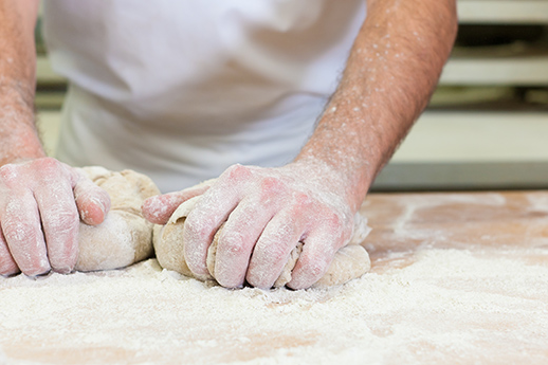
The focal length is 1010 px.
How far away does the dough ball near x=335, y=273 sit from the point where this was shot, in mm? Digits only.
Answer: 692
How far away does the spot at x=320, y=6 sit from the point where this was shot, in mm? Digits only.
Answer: 988
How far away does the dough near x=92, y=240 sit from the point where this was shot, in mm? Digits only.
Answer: 715
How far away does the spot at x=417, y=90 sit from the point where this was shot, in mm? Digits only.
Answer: 815
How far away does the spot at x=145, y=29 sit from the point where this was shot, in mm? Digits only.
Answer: 980
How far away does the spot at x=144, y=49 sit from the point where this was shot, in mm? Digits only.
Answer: 989
